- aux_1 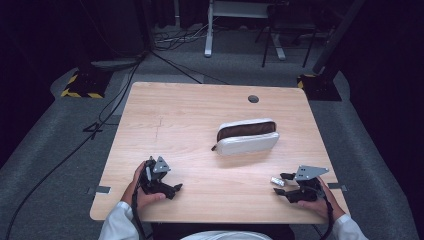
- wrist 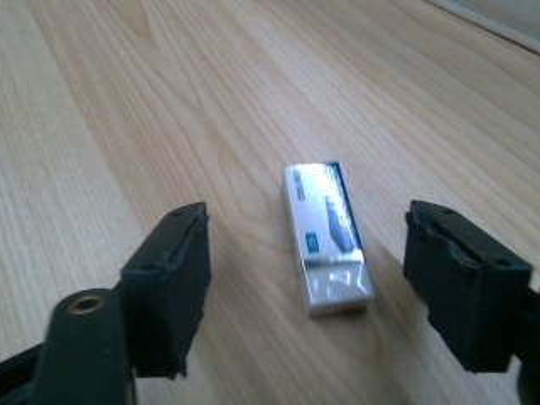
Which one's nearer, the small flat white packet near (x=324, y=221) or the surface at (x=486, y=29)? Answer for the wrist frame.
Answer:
the small flat white packet near (x=324, y=221)
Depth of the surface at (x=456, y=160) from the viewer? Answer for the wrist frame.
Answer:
5.0 inches
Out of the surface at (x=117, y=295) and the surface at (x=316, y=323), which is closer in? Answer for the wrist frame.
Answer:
the surface at (x=117, y=295)
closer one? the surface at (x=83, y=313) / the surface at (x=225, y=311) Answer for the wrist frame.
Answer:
the surface at (x=83, y=313)
